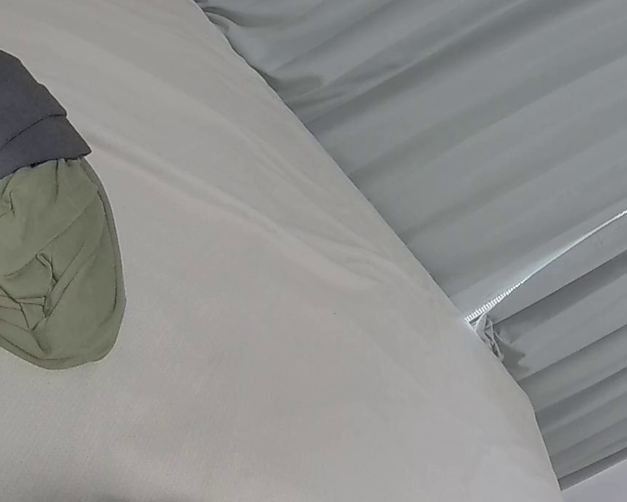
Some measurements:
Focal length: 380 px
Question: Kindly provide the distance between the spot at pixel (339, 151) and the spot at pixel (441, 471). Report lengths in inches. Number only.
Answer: 36.7

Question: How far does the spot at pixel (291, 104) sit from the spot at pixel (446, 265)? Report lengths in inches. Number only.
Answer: 27.7

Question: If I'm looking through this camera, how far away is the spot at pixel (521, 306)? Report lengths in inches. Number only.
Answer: 48.5

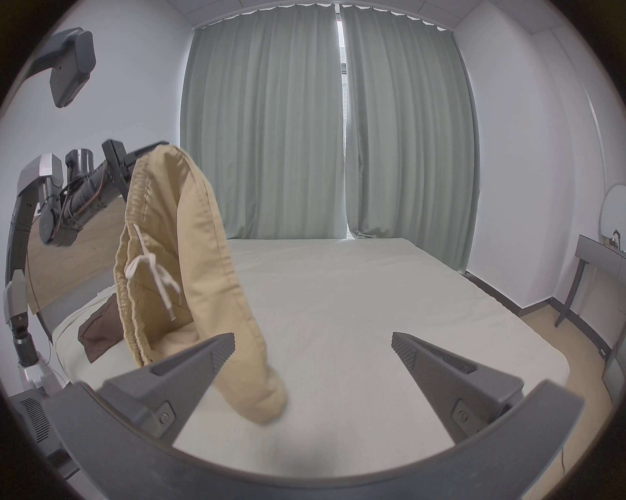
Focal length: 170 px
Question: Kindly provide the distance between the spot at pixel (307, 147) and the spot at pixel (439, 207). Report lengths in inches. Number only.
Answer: 50.0

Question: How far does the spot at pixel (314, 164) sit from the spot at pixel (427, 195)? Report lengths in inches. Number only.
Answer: 40.6

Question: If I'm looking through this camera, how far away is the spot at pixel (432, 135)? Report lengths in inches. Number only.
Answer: 42.9

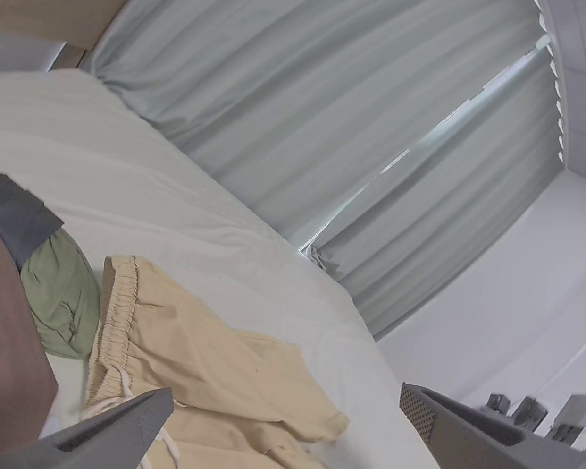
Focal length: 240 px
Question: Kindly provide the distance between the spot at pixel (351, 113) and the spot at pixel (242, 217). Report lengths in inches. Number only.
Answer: 28.4

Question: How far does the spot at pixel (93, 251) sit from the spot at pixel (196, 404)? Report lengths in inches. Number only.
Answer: 10.2

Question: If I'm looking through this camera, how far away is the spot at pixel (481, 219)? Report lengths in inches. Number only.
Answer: 66.8

